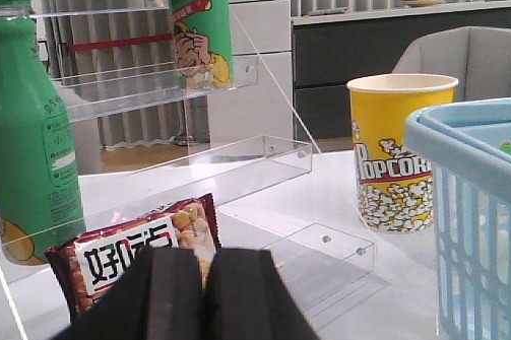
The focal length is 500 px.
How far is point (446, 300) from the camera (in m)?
0.394
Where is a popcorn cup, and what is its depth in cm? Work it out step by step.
Pixel: (393, 177)
Opposite edges: (402, 74), (402, 231)
Size in pixels = 231 - 74 = 157 px
Actual size: about 19.6 cm
Distance = focal length * actual size / size in pixels = 500 * 19.6 / 157 = 62.4 cm
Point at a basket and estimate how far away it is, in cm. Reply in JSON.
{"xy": [472, 141], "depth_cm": 29.8}
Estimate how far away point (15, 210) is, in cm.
36.8
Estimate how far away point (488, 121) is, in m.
0.401
